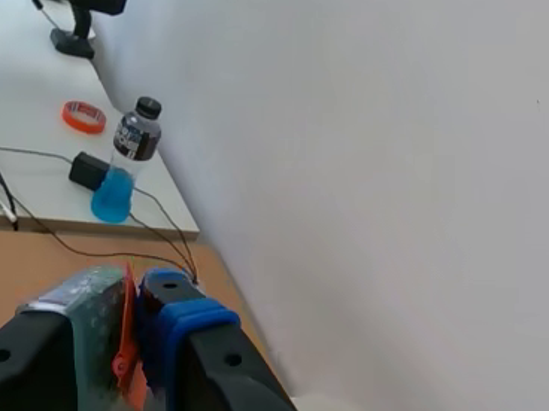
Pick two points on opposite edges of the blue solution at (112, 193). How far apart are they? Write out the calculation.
Real span ≈ 9.2 cm
Edges: (108, 222), (116, 169)
Span in the image = √((116 − 108)² + (222 − 169)²) = 54 px
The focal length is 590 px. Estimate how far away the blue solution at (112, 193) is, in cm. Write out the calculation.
Depth = focal length × real span ÷ span in the image = 590 × 9.2 ÷ 54 = 100.5 cm
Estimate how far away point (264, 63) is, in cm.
97.3
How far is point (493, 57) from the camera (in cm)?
63.4
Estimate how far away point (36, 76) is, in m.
1.270
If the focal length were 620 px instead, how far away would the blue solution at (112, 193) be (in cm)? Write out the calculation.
Depth = focal length × real span ÷ span in the image = 620 × 9.2 ÷ 54 = 105.6 cm
